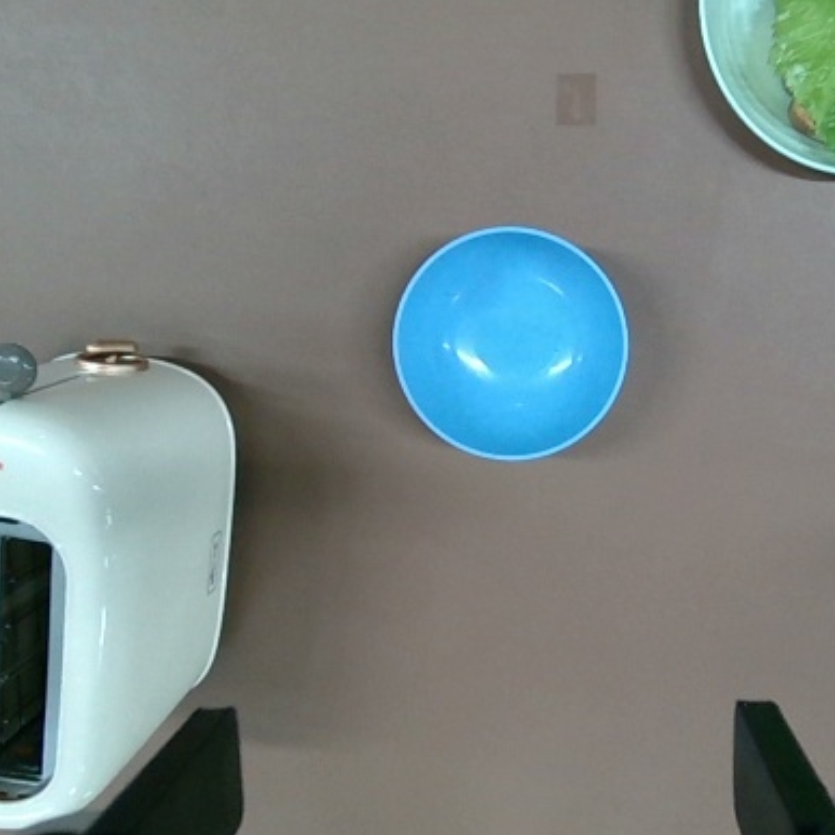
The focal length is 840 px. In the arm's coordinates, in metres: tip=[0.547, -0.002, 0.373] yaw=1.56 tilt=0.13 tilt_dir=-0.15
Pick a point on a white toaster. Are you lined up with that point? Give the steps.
White toaster: at (85, 490)
Spot straight below the gripper: (537, 380)
Offset right in the picture ≈ -0.211 m
Offset up in the picture ≈ -0.021 m
Picture right, in the arm's axes = (cos(yaw), sin(yaw)) = (cos(1.56), sin(1.56)) = (0.011, 1.000)
Picture up, in the arm's axes = (-sin(yaw), cos(yaw)) = (-1.000, 0.011)
Move = offset right × picture right + offset up × picture up = -0.211 × (0.011, 1.000) + (-0.021) × (-1.000, 0.011) = (0.019, -0.211) m
New position = tip + move = (0.547, -0.002) + (0.019, -0.211) = (0.566, -0.213) m
Length of the move = √(0.019² + (-0.211)²) = 0.212 m
Lined up (within 0.02 m)? 0.212 ≥ 0.02, so no
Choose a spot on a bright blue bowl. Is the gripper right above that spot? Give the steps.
Bright blue bowl: at (510, 329)
Spot straight below the gripper: (537, 380)
Offset right in the picture ≈ -0.016 m
Offset up in the picture ≈ 0.033 m
Picture right, in the arm's axes = (cos(yaw), sin(yaw)) = (cos(1.56), sin(1.56)) = (0.011, 1.000)
Picture up, in the arm's axes = (-sin(yaw), cos(yaw)) = (-1.000, 0.011)
Move = offset right × picture right + offset up × picture up = -0.016 × (0.011, 1.000) + 0.033 × (-1.000, 0.011) = (-0.033, -0.016) m
New position = tip + move = (0.547, -0.002) + (-0.033, -0.016) = (0.514, -0.018) m
Length of the move = √((-0.033)² + (-0.016)²) = 0.037 m
Lined up (within 0.02 m)? 0.037 ≥ 0.02, so no
